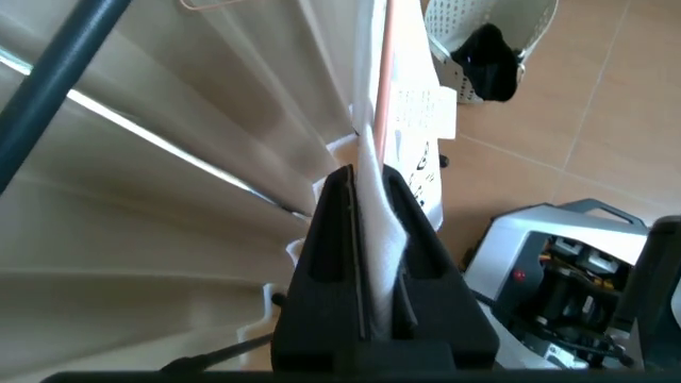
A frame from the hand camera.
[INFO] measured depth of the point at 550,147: 1253 mm
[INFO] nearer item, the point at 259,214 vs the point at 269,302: The point at 259,214
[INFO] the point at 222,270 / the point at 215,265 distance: 43 mm
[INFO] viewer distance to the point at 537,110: 1290 mm
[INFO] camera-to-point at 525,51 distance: 1000 mm
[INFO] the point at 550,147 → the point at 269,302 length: 1209 mm
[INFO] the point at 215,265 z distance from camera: 859 mm
